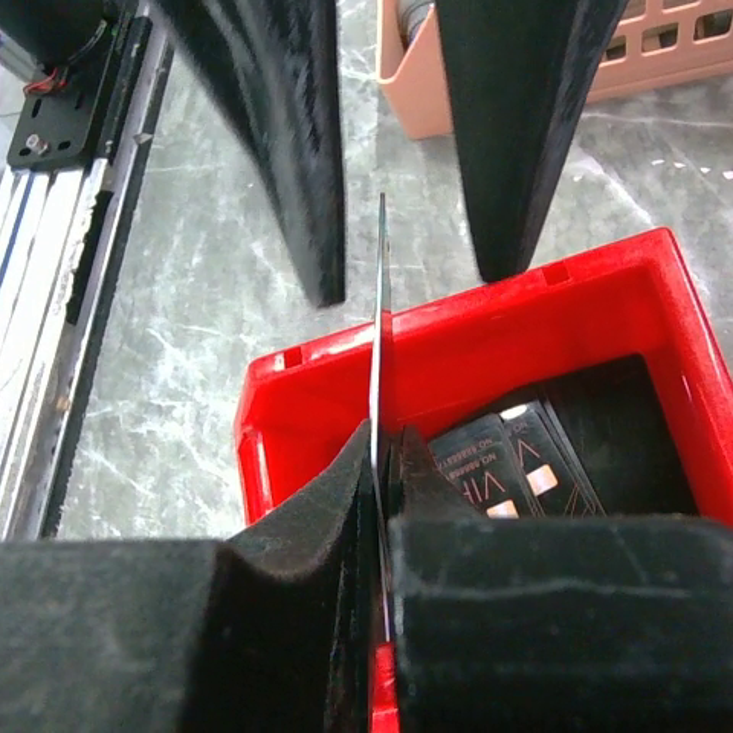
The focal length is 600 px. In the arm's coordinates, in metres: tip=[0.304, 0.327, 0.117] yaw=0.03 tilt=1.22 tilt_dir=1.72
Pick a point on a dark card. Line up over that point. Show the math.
Dark card: at (475, 458)
Going straight down, the gripper lands at: (481, 477)
Error right in the picture ≈ -0.003 m
Error up in the picture ≈ 0.008 m
Picture right, in the arm's axes = (cos(yaw), sin(yaw)) = (cos(0.03), sin(0.03)) = (1.000, 0.030)
Picture up, in the arm's axes = (-sin(yaw), cos(yaw)) = (-0.030, 1.000)
Move = error right × picture right + error up × picture up = -0.003 × (1.000, 0.030) + 0.008 × (-0.030, 1.000) = (-0.003, 0.008) m
New position = tip + move = (0.304, 0.327) + (-0.003, 0.008) = (0.301, 0.335) m
Length of the move = √((-0.003)² + 0.008²) = 0.009 m
Lined up before moving (within 0.02 m)? 0.009 < 0.02, so yes
